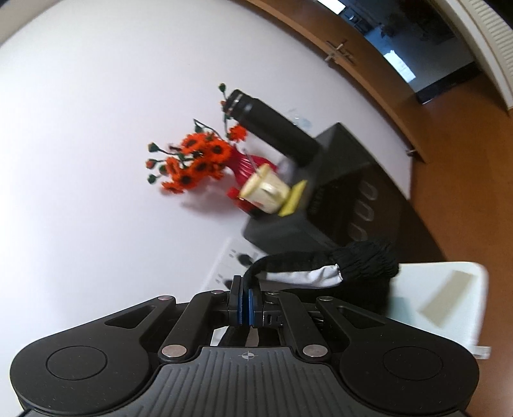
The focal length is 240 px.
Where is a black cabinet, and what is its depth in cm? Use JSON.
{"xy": [346, 199], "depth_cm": 49.5}
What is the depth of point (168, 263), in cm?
63.2
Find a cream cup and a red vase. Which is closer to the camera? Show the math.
Cream cup: at (264, 189), depth ≈ 49.4 cm
Red vase: at (241, 165), depth ≈ 60.9 cm
Comparison: 49.4 < 60.9
Closer to the camera: cream cup
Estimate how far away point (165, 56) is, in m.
0.683
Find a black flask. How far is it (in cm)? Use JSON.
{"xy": [273, 125], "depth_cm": 51.3}
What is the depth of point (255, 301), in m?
0.097
